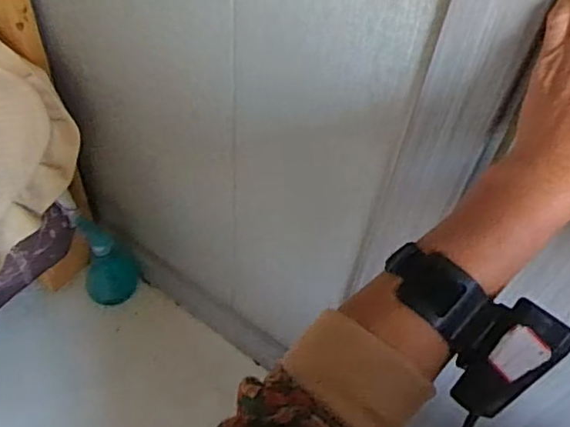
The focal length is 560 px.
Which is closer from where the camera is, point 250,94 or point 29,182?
point 250,94

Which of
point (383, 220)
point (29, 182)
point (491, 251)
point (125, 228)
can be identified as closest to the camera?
point (491, 251)

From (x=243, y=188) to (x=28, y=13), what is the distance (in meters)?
0.35

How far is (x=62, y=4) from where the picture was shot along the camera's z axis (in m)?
0.70

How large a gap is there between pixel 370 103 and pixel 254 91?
0.14m

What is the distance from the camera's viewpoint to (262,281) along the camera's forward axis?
818 mm

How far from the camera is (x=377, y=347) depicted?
33.2cm

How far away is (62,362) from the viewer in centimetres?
100.0

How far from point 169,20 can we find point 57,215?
1.469 feet

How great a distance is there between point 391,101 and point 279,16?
12.4 cm

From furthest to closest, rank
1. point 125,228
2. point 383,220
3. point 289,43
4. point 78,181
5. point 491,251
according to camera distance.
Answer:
point 125,228, point 78,181, point 383,220, point 289,43, point 491,251

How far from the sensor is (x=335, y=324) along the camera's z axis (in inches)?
13.33

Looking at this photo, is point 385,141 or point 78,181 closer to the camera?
point 385,141

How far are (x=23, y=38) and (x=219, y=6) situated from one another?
0.34 metres

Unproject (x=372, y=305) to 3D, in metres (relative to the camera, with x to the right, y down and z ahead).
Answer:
(0.052, 0.055, 0.342)

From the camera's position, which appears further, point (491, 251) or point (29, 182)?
point (29, 182)

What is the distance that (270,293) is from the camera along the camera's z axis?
0.82 m

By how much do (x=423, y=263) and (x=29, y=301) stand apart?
0.82m

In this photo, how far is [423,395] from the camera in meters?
0.34

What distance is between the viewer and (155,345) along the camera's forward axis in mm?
1070

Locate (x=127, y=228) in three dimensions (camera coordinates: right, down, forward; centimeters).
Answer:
(-30.2, 2.8, 105.6)

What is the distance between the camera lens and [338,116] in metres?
0.53

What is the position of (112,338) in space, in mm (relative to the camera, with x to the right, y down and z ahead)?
(-327, 237, 1043)
